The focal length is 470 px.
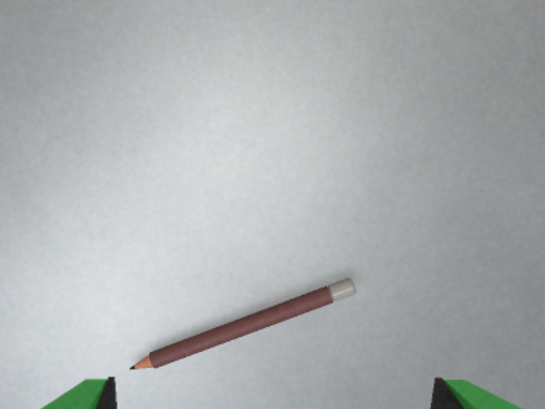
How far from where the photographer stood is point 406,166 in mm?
213

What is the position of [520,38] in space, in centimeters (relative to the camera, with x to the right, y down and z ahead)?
(10.0, -6.7, 20.3)

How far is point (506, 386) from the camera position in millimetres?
242

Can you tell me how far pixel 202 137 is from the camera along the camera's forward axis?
8.03 inches

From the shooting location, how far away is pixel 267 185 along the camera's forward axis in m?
0.21

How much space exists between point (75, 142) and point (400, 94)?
14.2 cm

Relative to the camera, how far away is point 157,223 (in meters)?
0.21

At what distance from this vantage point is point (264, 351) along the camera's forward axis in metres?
0.23

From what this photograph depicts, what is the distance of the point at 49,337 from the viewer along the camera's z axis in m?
0.22

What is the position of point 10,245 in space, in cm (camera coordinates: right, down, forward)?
(-12.4, 1.9, 21.0)

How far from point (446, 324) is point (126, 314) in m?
0.16

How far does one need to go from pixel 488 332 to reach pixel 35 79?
0.24m

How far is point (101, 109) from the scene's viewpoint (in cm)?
19.8
